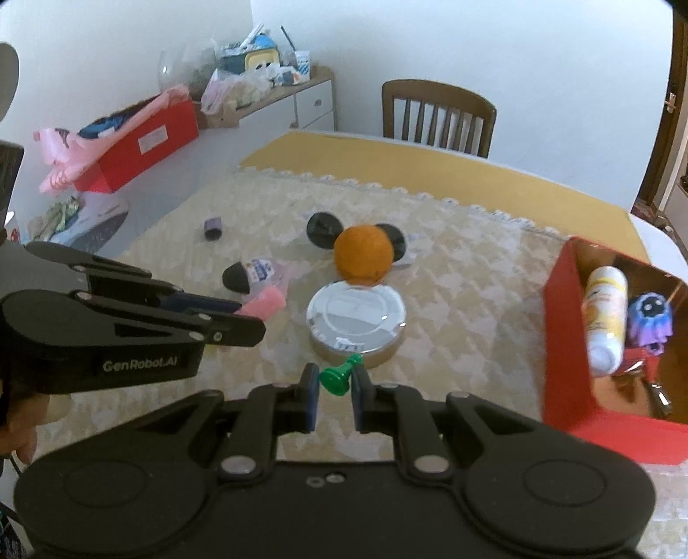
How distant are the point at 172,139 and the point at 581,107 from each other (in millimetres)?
1256

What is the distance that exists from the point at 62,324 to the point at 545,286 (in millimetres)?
361

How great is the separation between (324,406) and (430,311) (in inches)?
4.85

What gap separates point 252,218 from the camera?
0.389m

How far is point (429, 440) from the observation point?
0.064 meters

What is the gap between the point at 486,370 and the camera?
230 mm

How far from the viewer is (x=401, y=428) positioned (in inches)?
2.79

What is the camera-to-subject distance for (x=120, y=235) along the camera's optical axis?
401 mm

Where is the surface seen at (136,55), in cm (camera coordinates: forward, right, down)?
(60.6, -56.3, -63.1)

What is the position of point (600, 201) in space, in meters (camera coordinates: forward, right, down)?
(0.422, 0.438, -0.139)

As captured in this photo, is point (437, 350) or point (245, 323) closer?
point (245, 323)

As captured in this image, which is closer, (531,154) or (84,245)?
(84,245)

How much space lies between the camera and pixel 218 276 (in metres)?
0.316

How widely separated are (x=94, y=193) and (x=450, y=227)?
0.689 meters

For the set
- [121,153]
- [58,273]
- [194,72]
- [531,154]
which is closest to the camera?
[58,273]

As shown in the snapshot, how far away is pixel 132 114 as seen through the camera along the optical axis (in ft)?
1.673

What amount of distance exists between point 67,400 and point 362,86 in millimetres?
1274

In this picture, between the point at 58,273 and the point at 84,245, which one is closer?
the point at 58,273

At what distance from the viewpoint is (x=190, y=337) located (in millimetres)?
118

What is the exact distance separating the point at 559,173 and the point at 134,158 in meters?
1.330

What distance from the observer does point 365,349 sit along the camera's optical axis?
0.731 ft

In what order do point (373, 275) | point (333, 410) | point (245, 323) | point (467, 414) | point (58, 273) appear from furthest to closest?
point (373, 275) → point (333, 410) → point (245, 323) → point (58, 273) → point (467, 414)

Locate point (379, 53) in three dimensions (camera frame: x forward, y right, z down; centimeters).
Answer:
(98.2, 13.4, -82.5)
